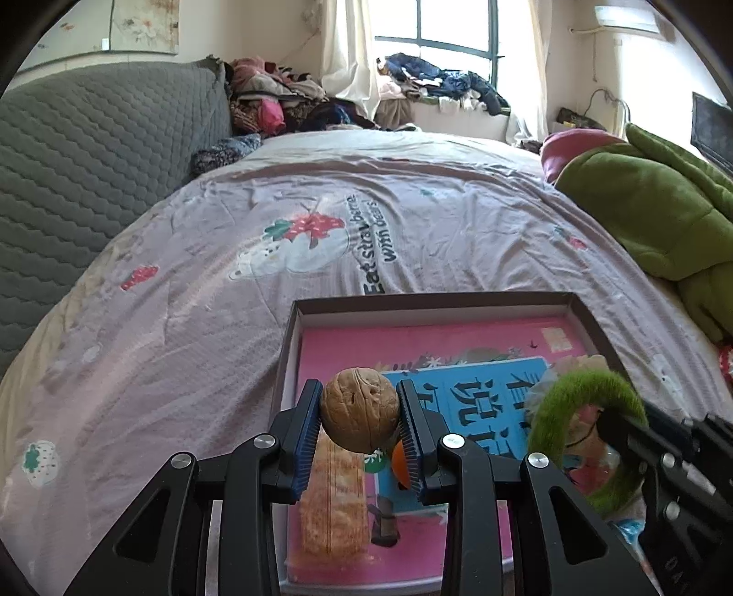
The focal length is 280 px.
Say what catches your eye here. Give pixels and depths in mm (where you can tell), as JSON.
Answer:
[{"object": "wrapped pastry", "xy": [337, 504], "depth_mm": 131}, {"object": "green blanket", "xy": [651, 216]}, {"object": "grey quilted headboard", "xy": [92, 138]}, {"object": "ring", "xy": [577, 390]}, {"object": "shallow pink-bottomed box", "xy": [431, 306], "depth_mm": 257}, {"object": "orange ball", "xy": [400, 463]}]

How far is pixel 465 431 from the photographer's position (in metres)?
0.186

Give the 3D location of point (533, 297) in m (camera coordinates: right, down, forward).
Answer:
(0.179, -0.018, 0.257)

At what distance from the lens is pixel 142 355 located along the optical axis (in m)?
0.228

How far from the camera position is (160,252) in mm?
369

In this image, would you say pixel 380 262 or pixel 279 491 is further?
pixel 380 262

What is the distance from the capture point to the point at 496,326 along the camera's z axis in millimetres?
257

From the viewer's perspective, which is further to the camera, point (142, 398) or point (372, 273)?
point (372, 273)

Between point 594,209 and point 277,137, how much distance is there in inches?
54.99

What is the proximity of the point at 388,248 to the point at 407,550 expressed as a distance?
0.322m

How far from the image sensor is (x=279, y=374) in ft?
0.641

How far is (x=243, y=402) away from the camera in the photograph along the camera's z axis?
20.2cm

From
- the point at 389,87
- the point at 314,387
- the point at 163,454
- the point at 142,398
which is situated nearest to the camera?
the point at 314,387

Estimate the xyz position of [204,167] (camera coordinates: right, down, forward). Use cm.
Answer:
(-59.0, -54.9, 83.1)

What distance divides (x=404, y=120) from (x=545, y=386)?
8.409ft

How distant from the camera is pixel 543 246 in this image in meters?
0.368

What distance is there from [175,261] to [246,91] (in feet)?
4.927

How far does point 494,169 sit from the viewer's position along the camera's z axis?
649 mm
